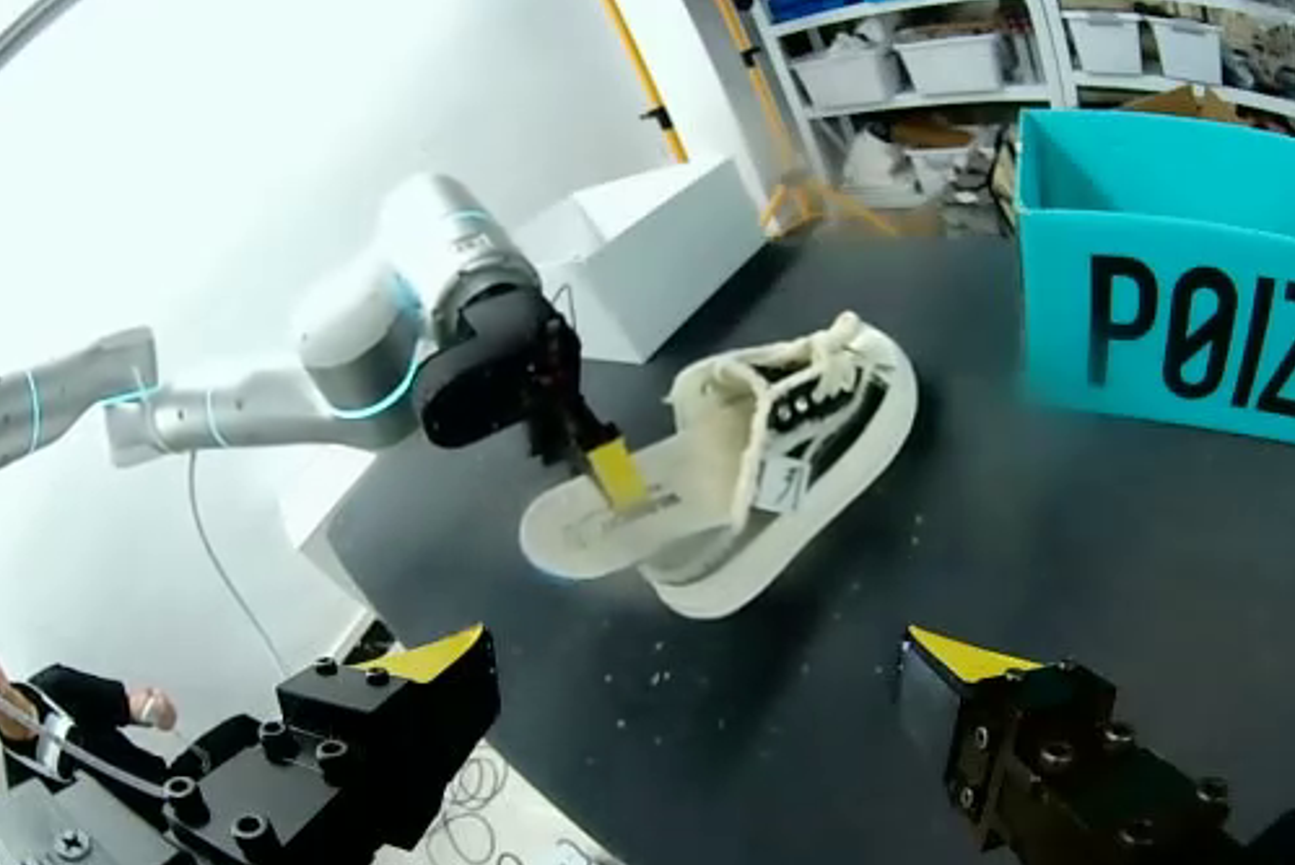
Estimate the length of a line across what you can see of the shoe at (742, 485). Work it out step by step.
Actual span: about 12.6 cm
Edge pixels: (671, 403), (799, 549)
Span in the image = sqrt((799 - 671)^2 + (549 - 403)^2) = 194 px
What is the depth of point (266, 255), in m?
1.131
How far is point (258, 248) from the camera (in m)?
1.105
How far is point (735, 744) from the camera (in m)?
0.271
